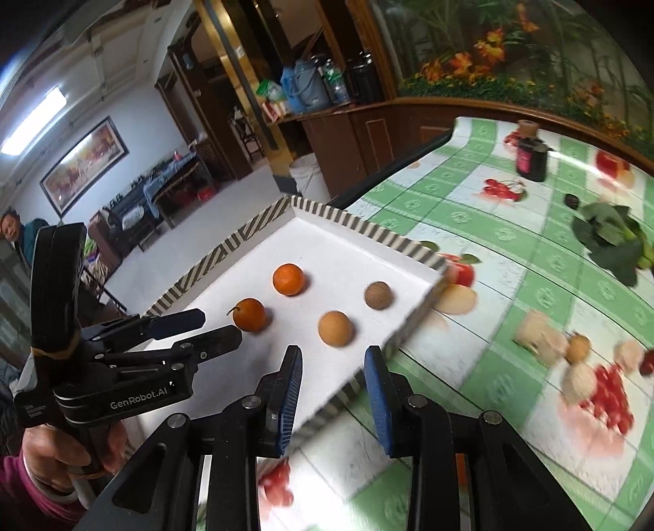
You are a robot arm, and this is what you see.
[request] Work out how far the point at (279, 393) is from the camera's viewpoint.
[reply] 0.08 m
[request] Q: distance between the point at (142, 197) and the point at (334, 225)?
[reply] 4.29 m
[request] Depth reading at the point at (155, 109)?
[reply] 2.80 m
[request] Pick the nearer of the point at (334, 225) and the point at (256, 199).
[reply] The point at (334, 225)
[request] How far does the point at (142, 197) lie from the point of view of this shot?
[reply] 3.02 m
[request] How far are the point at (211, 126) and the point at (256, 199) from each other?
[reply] 1.51 m
